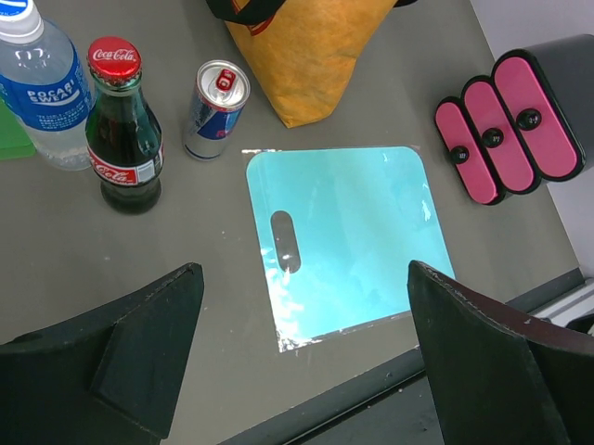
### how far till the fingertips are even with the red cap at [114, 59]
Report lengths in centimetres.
11.5 cm.

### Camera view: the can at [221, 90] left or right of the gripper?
Left.

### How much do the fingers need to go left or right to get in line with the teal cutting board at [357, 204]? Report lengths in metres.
Right 0.079 m.

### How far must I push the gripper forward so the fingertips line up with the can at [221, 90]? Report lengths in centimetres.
23.8 cm.

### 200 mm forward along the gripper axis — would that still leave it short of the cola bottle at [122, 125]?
No.

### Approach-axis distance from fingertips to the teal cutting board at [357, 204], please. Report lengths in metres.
0.285 m.

